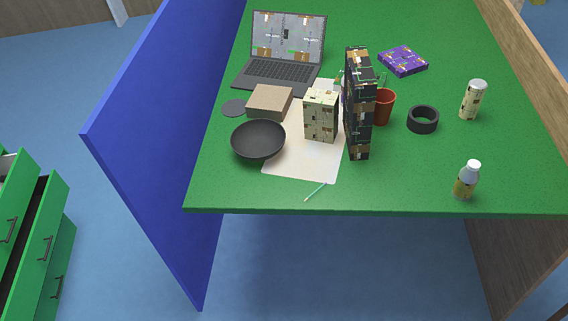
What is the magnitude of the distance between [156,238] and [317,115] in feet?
2.162

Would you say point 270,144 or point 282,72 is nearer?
point 270,144

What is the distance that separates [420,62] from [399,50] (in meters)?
0.111

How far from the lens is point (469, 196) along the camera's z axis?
100.7cm

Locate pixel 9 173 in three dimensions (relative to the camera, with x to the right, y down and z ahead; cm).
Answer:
(-108.9, 5.2, 149.0)

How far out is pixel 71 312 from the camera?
1.733 metres

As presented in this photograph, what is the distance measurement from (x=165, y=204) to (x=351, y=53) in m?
0.793

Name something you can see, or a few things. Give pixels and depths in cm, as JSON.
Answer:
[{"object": "bowl", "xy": [258, 139], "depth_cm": 124.4}, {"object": "coaster", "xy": [234, 108], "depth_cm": 136.8}, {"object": "box", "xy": [358, 101], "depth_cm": 98.2}]

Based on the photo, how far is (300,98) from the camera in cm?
137.3

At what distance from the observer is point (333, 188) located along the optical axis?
108.8 centimetres

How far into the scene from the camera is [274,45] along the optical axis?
1.523 metres

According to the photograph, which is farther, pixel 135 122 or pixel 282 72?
pixel 282 72

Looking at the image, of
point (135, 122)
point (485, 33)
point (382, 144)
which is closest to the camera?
point (135, 122)

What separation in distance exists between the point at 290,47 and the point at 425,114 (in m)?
0.596

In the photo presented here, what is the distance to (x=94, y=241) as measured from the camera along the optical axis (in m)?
1.985

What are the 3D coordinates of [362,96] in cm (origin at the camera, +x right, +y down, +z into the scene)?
(20.3, -16.5, 97.0)

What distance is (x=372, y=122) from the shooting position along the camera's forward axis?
1.037 meters

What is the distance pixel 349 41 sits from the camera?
5.300 ft
